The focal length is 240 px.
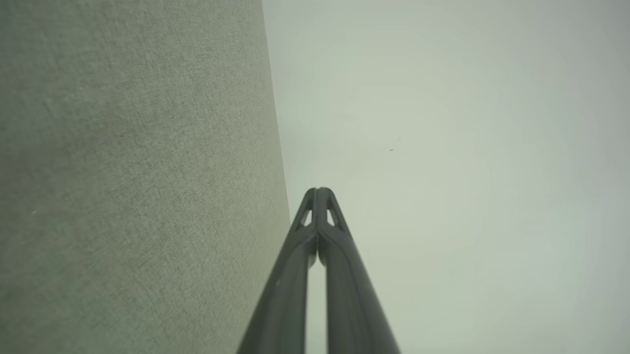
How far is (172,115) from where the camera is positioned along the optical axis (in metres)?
0.14

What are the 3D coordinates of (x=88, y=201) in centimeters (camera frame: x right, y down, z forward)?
(-9.9, 1.4, 10.4)

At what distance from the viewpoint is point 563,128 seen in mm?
493

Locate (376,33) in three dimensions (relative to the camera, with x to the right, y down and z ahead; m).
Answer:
(0.129, -0.277, 0.488)

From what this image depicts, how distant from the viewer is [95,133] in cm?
10.3

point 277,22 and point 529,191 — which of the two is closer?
point 277,22

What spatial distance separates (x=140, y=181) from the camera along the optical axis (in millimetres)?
126

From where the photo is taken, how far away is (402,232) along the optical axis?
0.71m

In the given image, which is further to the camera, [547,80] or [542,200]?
[542,200]

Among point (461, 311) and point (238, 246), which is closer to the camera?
point (238, 246)

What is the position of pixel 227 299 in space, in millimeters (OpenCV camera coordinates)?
(-76, 116, 215)

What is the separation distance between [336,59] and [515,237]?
0.67m

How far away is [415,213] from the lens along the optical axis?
2.212 feet

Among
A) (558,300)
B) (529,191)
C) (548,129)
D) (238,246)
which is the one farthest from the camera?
(558,300)

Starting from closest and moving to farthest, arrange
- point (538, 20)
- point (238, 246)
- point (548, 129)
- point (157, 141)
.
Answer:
1. point (157, 141)
2. point (238, 246)
3. point (538, 20)
4. point (548, 129)

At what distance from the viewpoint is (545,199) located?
57.5 cm

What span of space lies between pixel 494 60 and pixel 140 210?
2.036ft

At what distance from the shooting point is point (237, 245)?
0.23 m

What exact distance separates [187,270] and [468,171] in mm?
638

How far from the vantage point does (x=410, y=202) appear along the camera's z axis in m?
0.66

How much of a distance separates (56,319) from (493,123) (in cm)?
68.9

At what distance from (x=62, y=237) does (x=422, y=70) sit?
58.0 cm

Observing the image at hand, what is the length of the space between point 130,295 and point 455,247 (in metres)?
0.78
